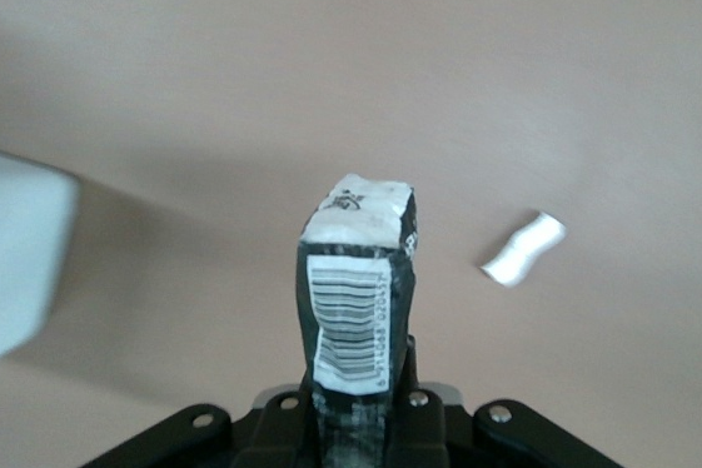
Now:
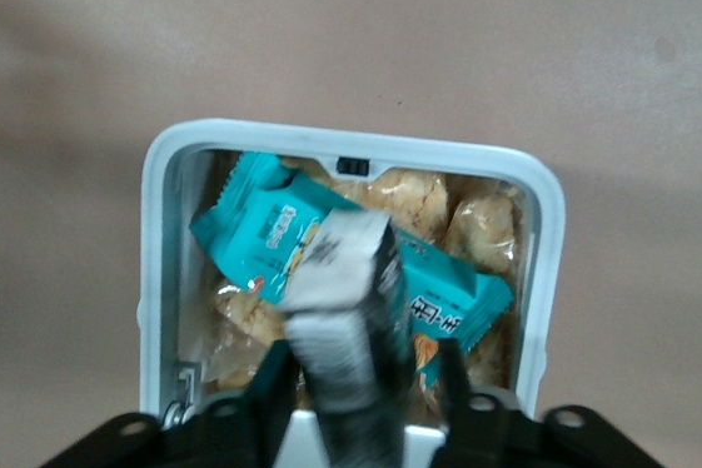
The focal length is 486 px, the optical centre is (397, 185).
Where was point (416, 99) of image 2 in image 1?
[12, 125]
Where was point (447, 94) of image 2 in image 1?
[37, 126]
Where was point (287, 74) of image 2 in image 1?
out of view
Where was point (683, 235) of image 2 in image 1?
[199, 257]
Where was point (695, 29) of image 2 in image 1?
[219, 113]
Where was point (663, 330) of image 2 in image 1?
[179, 325]
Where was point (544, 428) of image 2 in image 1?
on the gripper
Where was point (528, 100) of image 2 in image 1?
[96, 141]
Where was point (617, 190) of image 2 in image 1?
[154, 217]
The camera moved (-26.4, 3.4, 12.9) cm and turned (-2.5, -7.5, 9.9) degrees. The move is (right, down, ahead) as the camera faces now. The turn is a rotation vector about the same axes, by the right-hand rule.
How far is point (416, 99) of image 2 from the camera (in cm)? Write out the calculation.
In image 1: (12, 125)
Lens distortion: small
With the camera's turn undone = (12, 125) rotated by (2.5, 7.5, -9.9) degrees = (99, 166)
Shift in x = 99 − 416 = -317 px
Pixels from centre = 99 − 397 = -298 px
Depth = (focal length × move right − pixels from centre × move ahead) / shift = (486 × (-26.4) − (-298) × 12.9) / (-317) = (-12830.4 − (-3844.2)) / (-317) = -8986.2 / (-317) = 28.3 cm
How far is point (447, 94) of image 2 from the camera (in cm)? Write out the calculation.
In image 1: (37, 126)
Lens distortion: small
With the camera's turn undone = (37, 126) rotated by (2.5, 7.5, -9.9) degrees = (120, 163)
Shift in x = 120 − 447 = -327 px
Pixels from centre = 120 − 397 = -277 px
Depth = (focal length × move right − pixels from centre × move ahead) / shift = (486 × (-26.4) − (-277) × 12.9) / (-327) = (-12830.4 − (-3573.3)) / (-327) = -9257.1 / (-327) = 28.3 cm
